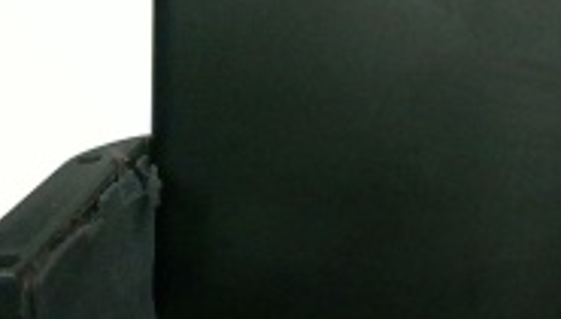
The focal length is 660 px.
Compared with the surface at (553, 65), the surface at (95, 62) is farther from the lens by 185 millimeters.
